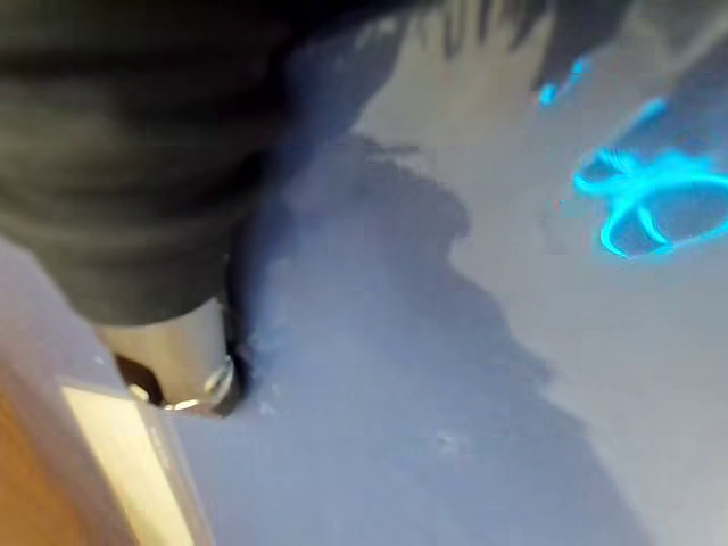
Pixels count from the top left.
(1) How much distance separates the camera from the surface at column 600, row 243, in cm?
Solution: The camera is separated from the surface at column 600, row 243 by 8.6 centimeters.
(2) The surface at column 678, row 32 and the surface at column 121, row 363: which is further from the camera?
Solution: Comparing how far the surface at column 678, row 32 and the surface at column 121, row 363 are from the camera, the farther is the surface at column 121, row 363.
(3) Would you say the surface at column 658, row 92 or the surface at column 487, row 294 is farther from the camera?
Solution: Of the surface at column 658, row 92 and the surface at column 487, row 294, the more distant from the viewpoint is the surface at column 487, row 294.
(4) Camera-to-surface at column 538, row 163 range, in cm?
Solution: The camera is separated from the surface at column 538, row 163 by 8.4 centimeters.
(5) depth from camera for the surface at column 472, row 16
Answer in cm.
Solution: The range from the camera to the surface at column 472, row 16 is 7.6 centimeters.
(6) Between the surface at column 487, row 294 and the surface at column 600, row 243, how far is it, in cm?
Solution: Between the surface at column 600, row 243 and the surface at column 487, row 294, the distance is 3.0 centimeters.
